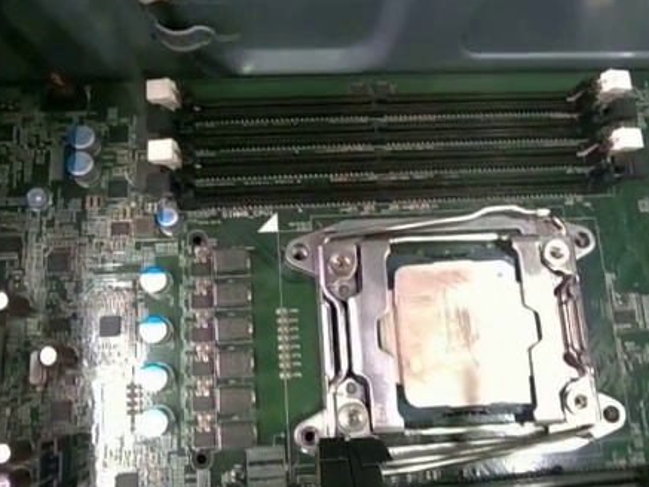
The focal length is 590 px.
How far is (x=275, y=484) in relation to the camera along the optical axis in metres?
0.172

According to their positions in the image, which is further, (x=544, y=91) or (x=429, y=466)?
(x=544, y=91)

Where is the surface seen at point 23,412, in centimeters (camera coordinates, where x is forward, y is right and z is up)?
(17.0, -8.8, -4.9)

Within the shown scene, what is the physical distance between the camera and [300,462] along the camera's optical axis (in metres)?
0.174

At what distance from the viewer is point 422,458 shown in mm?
176

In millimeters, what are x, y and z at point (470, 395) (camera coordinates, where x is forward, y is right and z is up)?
(176, 43, -45)

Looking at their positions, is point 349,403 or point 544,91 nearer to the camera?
point 349,403

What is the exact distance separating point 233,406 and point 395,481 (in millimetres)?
53

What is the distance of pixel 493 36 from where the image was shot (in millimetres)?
192

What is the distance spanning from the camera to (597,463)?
18.1cm

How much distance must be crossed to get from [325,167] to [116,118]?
71 millimetres

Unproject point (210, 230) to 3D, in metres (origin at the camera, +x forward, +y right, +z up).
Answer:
(0.187, -0.036, 0.004)

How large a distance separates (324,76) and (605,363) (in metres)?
0.132

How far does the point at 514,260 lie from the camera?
0.188 metres

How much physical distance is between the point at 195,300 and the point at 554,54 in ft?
0.484

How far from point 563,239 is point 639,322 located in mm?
37

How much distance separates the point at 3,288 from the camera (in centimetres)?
17.7

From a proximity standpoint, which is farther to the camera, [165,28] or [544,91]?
[544,91]

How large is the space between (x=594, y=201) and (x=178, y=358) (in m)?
0.147

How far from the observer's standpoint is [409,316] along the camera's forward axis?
18.0 cm

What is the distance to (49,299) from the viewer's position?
178mm
